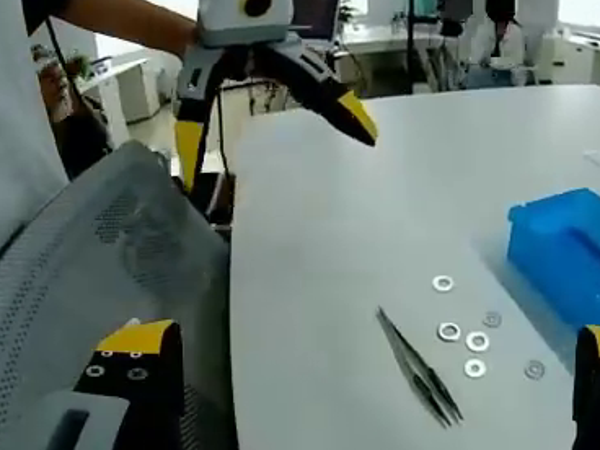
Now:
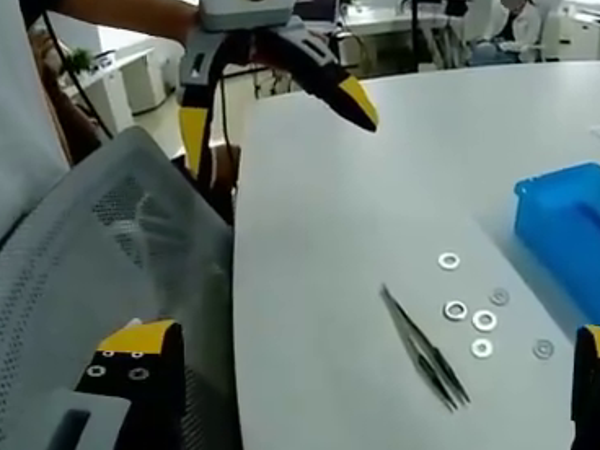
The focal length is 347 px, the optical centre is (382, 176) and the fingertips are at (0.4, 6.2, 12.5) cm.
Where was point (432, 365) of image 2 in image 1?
[427, 384]
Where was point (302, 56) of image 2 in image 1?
[300, 71]
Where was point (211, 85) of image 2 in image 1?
[208, 100]
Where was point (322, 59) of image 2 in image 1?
[319, 75]
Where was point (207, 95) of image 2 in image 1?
[204, 110]
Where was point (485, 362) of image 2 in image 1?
[477, 382]
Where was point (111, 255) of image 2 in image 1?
[108, 267]
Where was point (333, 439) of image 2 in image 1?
out of view
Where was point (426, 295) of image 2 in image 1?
[420, 317]
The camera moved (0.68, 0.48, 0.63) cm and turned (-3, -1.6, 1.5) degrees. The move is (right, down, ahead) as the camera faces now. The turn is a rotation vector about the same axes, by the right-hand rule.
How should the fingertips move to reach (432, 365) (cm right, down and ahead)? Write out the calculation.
In image 1: (427, 384)
Lens distortion: too large to triangulate
Estimated depth ≈ 21.7 cm
Right of the camera ≈ 3.5 cm
Down from the camera ≈ 13.3 cm
Offset = (right, down, depth) - fingertips = (3.5, 13.3, 21.7) - (0.4, 6.2, 12.5) = (3.1, 7.1, 9.2) cm
Between the fingers? no
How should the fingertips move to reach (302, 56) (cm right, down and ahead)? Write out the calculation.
In image 1: (300, 71)
Lens distortion: small
Corrected for the turn = (300, 71) rotated by (3, 1.6, -1.5) degrees = (306, 54)
Disparity in x = 306 - 302 = 4 px, too small to triangulate
Estimated depth ≈ 27.1 cm
Right of the camera ≈ -6.6 cm
Down from the camera ≈ -10.0 cm
Offset = (right, down, depth) - fingertips = (-6.6, -10.0, 27.1) - (0.4, 6.2, 12.5) = (-7.0, -16.2, 14.6) cm
Between the fingers? no
